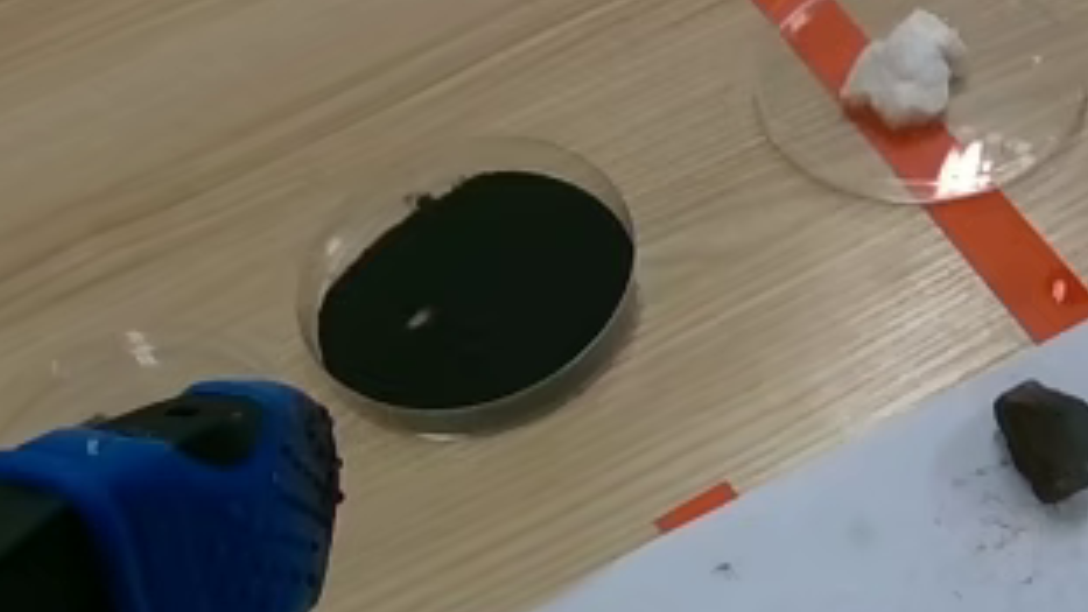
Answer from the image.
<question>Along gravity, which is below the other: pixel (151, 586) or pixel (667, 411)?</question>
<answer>Pixel (667, 411) is lower.</answer>
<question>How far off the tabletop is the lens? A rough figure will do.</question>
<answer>The camera is at 11 in.</answer>
